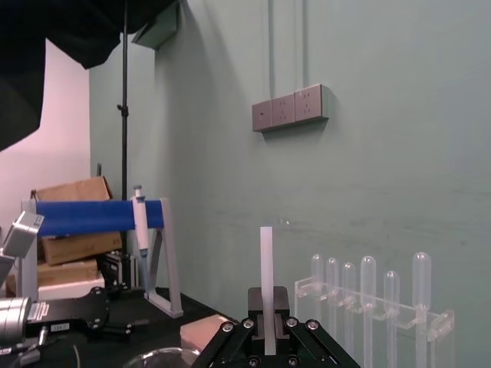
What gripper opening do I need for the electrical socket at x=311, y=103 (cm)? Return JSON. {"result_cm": 8.9}
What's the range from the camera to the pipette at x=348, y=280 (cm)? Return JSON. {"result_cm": 31.6}
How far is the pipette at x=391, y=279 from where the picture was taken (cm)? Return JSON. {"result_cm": 27.7}
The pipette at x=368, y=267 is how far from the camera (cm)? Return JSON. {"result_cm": 29.3}
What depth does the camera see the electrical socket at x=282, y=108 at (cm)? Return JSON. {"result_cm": 86.9}
